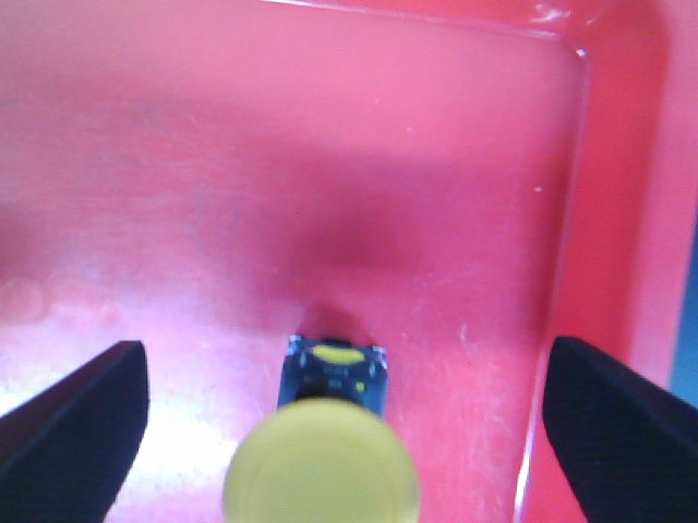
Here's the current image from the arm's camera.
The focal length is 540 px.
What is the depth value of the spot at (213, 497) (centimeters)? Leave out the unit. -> 19.0
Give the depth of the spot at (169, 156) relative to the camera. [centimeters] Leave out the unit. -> 18.6
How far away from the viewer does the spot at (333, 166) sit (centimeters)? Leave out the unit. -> 18.7
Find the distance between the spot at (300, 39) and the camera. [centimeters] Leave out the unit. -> 18.5
